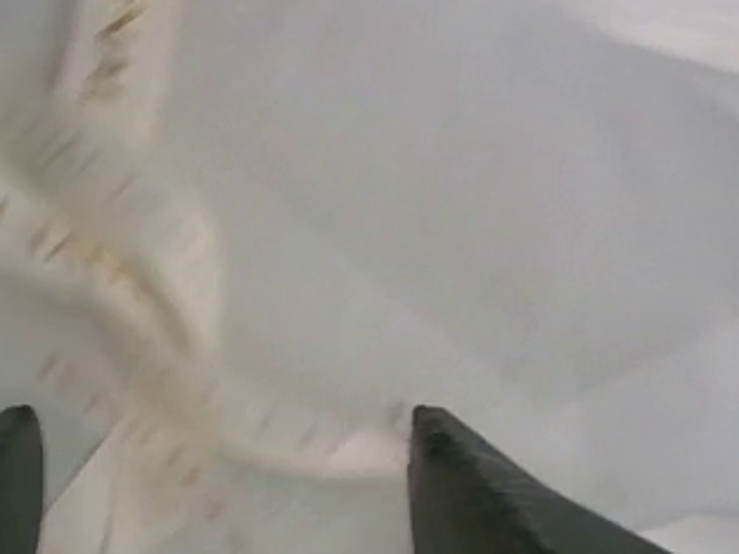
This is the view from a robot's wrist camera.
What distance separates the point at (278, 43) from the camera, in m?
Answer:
about 0.271 metres
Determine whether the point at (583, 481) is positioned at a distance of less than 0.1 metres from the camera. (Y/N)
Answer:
N
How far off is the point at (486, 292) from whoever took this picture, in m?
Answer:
about 0.296 metres
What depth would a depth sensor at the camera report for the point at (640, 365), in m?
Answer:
about 0.306 metres
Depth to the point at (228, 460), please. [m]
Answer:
about 0.291 metres
